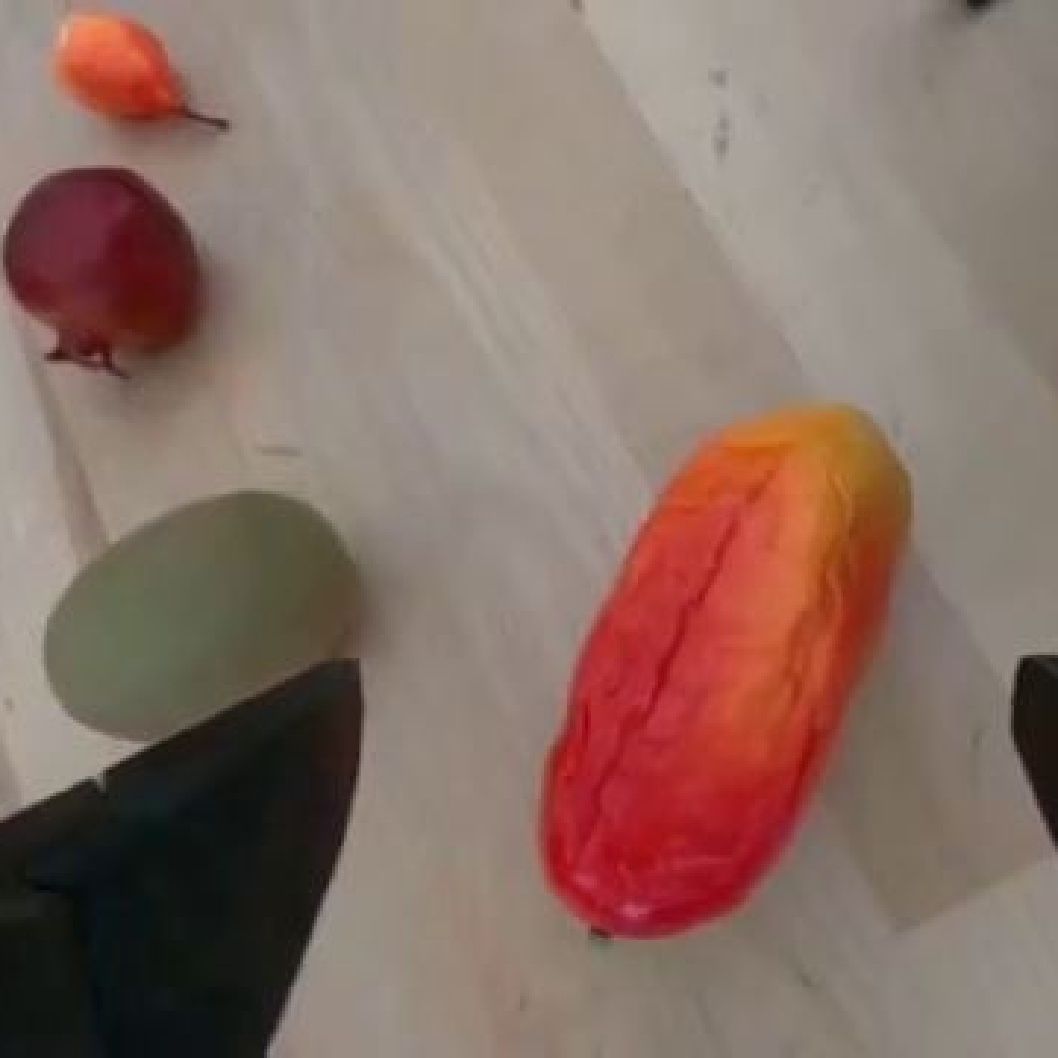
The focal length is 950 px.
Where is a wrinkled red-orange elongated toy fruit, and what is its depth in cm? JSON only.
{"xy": [739, 621], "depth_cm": 17.3}
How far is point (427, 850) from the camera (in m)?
0.23
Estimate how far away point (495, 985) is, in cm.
21.7
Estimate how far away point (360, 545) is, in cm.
24.8
